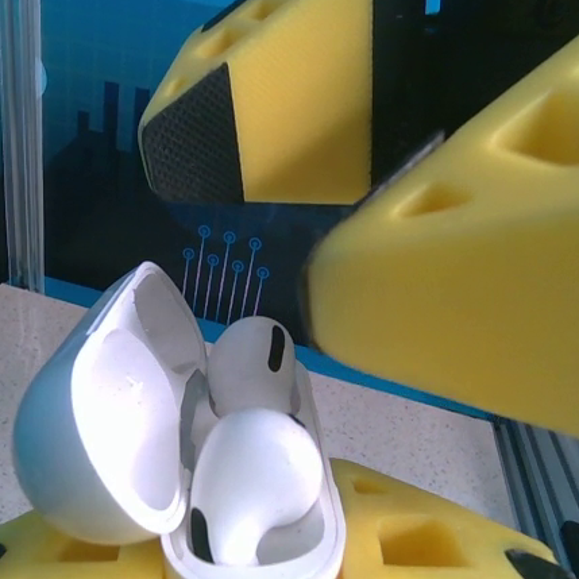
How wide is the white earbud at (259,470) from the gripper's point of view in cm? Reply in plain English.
My estimate is 1.4 centimetres.
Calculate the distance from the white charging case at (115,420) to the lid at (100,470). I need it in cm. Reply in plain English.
The distance is about 0.8 centimetres.
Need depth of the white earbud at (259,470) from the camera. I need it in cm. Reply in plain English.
5.9 centimetres from the camera.
